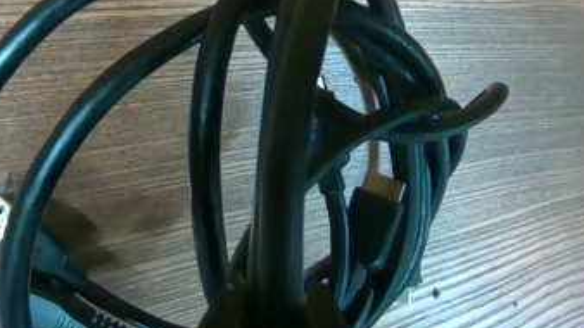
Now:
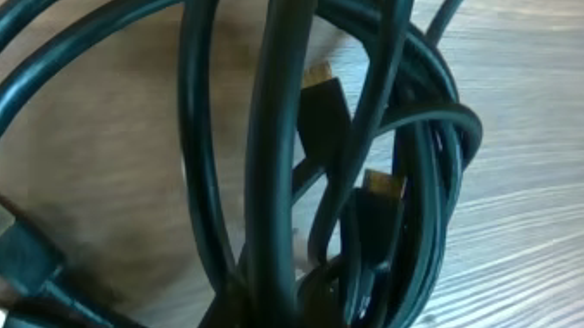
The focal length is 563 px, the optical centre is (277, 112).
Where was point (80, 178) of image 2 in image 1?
[86, 153]
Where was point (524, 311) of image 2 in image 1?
[514, 273]
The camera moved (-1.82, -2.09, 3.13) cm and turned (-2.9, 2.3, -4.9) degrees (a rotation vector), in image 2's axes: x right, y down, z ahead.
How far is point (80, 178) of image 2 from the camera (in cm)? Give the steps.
In image 1: (86, 153)
Lens distortion: small
Without the rotation = (86, 153) rotated by (2.9, -2.3, 4.9) degrees = (59, 107)
Disparity in y = 107 − 178 = -71 px
Pixels from centre = 107 − 112 = -5 px
Depth = (focal length × move down − pixels from centre × move ahead) / disparity = (563 × (-2.09) − (-5) × 3.13) / (-71) = (-1176.67 − (-15.65)) / (-71) = -1161.02 / (-71) = 16.4 cm
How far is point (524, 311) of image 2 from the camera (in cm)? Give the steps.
In image 1: (514, 273)
Lens distortion: small
Without the rotation = (514, 273) rotated by (2.9, -2.3, 4.9) degrees = (472, 258)
Disparity in y = 258 − 311 = -53 px
Pixels from centre = 258 − 112 = 146 px
Depth = (focal length × move down − pixels from centre × move ahead) / disparity = (563 × (-2.09) − 146 × 3.13) / (-53) = (-1176.67 − 456.98) / (-53) = -1633.65 / (-53) = 30.8 cm
